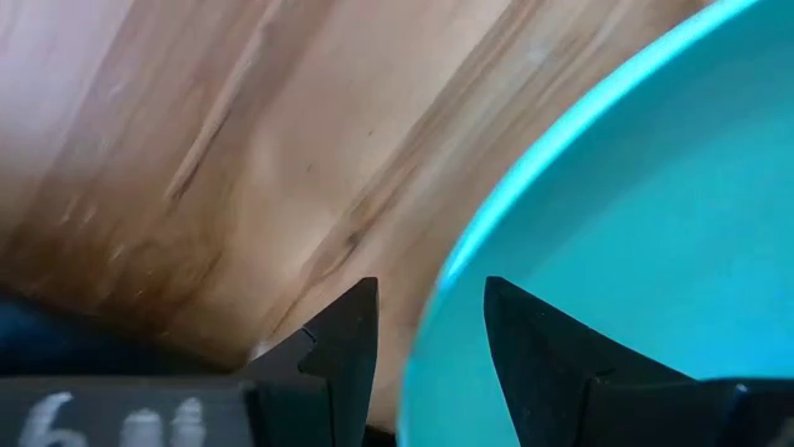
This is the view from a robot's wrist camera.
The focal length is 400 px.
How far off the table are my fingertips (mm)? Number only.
27
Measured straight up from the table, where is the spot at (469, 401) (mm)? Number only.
17
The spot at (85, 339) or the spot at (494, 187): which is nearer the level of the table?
spot at (494, 187)
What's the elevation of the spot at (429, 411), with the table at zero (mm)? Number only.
22
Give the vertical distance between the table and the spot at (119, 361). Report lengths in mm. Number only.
24
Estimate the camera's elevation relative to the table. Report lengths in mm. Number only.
109
